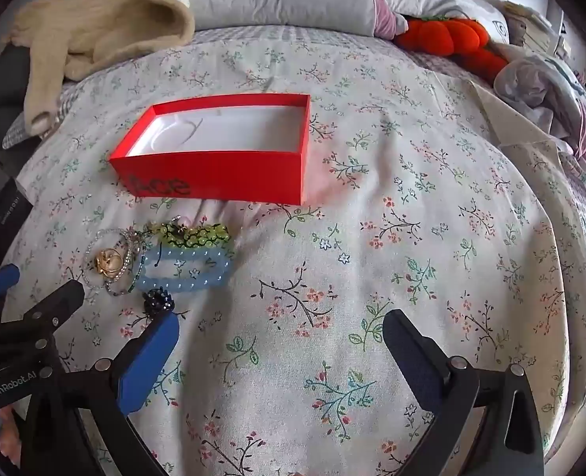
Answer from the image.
shallower of the surface at (198, 186) and the surface at (380, 359): surface at (380, 359)
estimated 3D distance, the surface at (325, 354) to the surface at (198, 186) (cm): 16.7
camera depth of the surface at (325, 354) (cm): 14.0
distance camera to the surface at (414, 162) (cm): 24.1
the surface at (191, 392) camera distance (cm): 12.6
